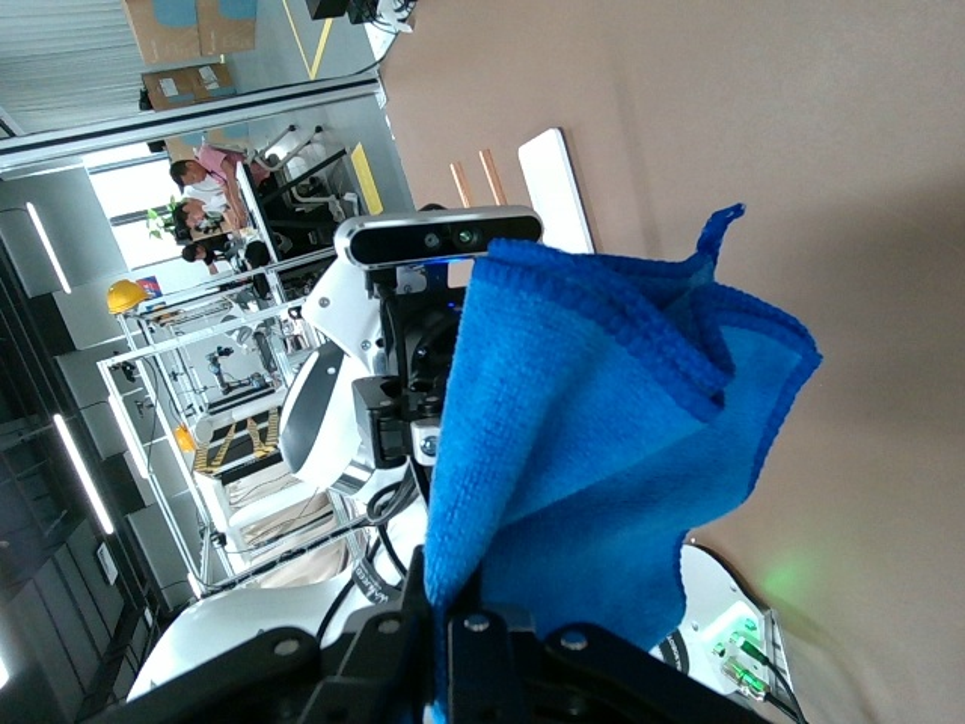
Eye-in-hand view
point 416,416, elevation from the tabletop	420 mm
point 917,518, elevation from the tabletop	0 mm
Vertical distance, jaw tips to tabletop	456 mm
